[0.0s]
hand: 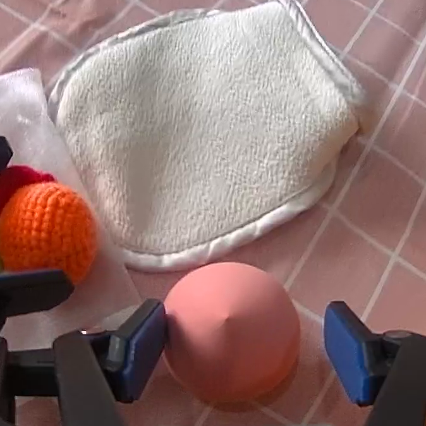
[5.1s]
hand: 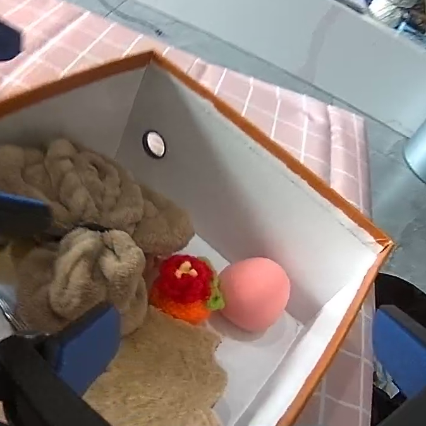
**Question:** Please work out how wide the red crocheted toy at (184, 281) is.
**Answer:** 0.038 m

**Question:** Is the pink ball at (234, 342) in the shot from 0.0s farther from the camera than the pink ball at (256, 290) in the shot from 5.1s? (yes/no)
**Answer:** no

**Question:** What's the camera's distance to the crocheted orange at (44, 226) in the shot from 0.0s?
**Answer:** 0.157 m

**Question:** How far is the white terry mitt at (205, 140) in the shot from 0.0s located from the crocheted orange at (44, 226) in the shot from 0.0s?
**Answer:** 0.088 m

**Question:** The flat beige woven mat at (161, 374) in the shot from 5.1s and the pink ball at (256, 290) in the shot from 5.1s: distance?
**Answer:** 0.093 m

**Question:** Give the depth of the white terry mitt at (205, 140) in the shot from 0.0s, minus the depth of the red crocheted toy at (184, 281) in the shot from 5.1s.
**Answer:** -0.065 m

